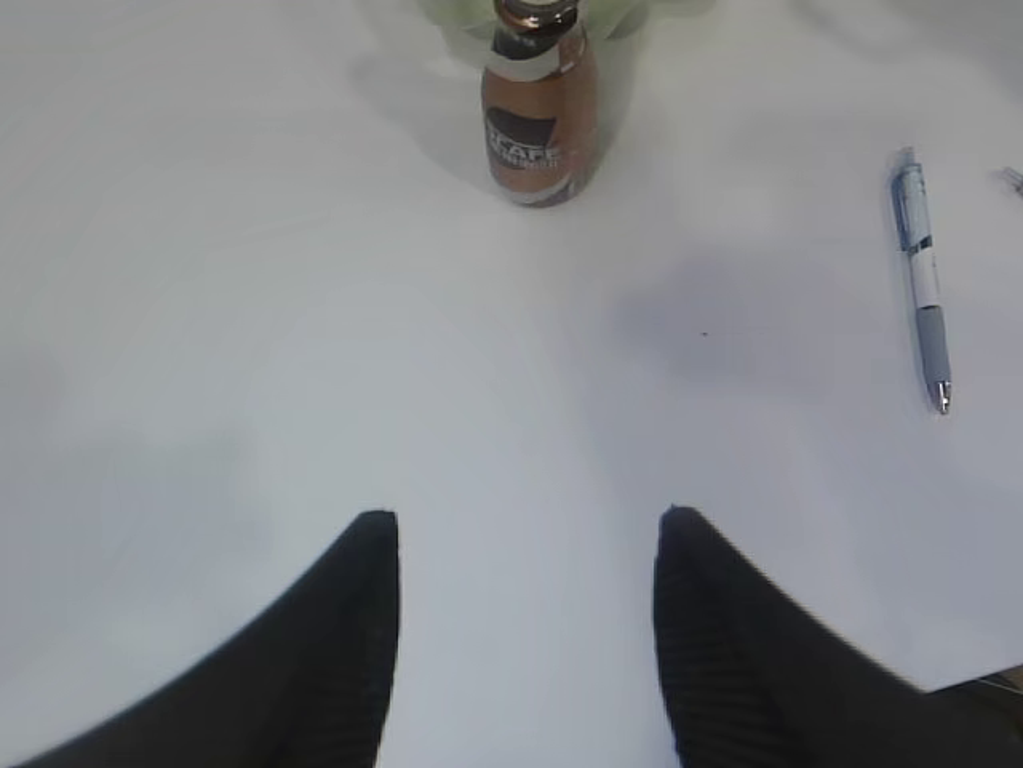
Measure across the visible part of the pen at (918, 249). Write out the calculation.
Physical size ~ 14.9 cm
Endpoints: (904, 151), (941, 412)
Apparent size = sqrt((941 - 904)**2 + (412 - 151)**2) = 264 px
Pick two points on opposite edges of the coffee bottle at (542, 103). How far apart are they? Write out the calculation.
Physical size ~ 5.3 cm
Endpoints: (483, 103), (595, 103)
Apparent size = 595 - 483 = 112 px
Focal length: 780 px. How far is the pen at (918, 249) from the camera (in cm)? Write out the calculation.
Depth = focal length * physical size / apparent size = 780 * 14.9 / 264 = 44.0 cm
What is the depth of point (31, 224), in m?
0.449
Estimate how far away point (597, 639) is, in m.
0.378
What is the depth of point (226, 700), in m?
0.070
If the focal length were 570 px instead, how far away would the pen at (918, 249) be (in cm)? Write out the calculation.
Depth = focal length * physical size / apparent size = 570 * 14.9 / 264 = 32.2 cm
